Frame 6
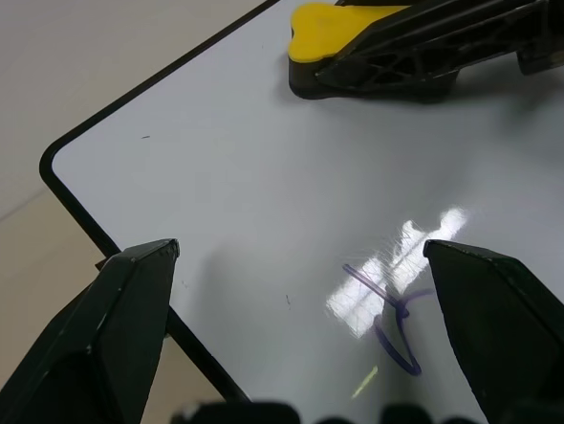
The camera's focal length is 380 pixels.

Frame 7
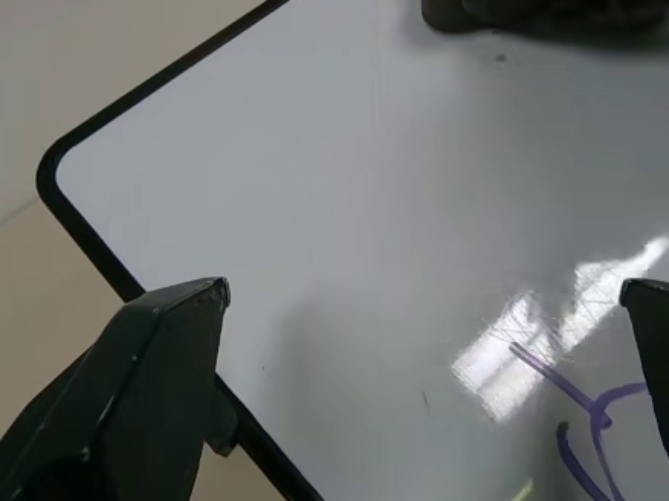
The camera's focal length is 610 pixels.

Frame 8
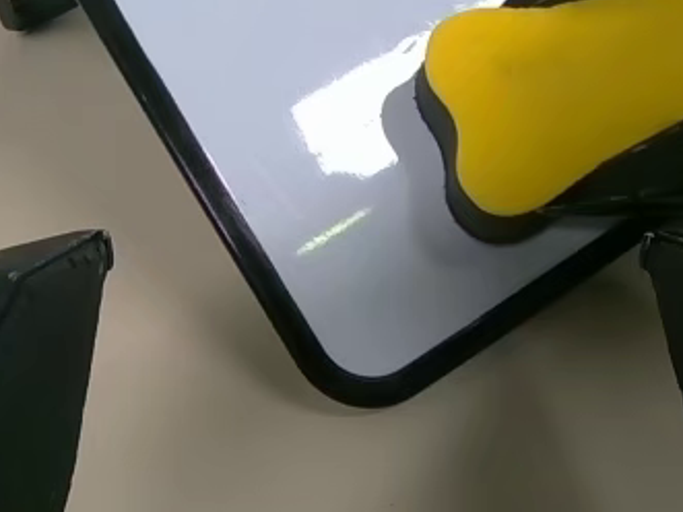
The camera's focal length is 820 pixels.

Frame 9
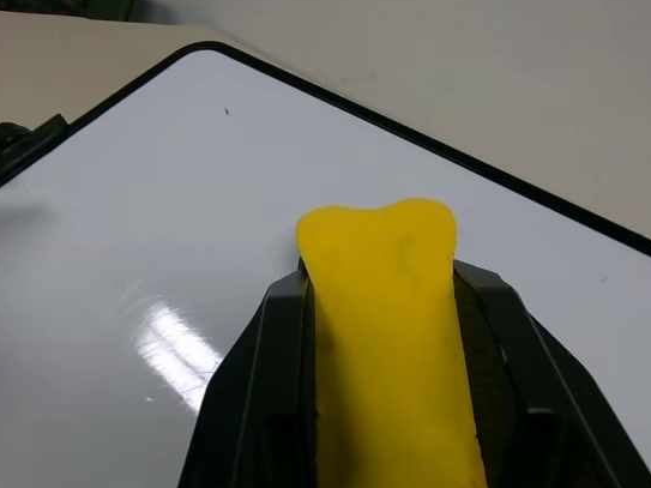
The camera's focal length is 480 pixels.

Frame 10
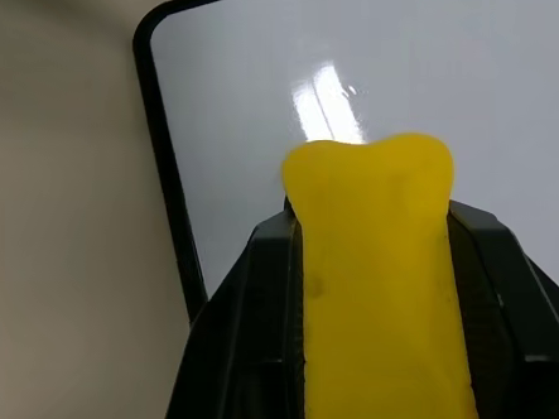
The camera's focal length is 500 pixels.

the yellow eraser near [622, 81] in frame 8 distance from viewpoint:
13.1 centimeters
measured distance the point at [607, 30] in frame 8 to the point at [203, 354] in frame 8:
9.5 centimeters
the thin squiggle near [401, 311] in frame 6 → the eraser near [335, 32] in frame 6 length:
10.9 centimeters
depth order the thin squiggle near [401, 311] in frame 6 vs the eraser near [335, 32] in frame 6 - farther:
the eraser
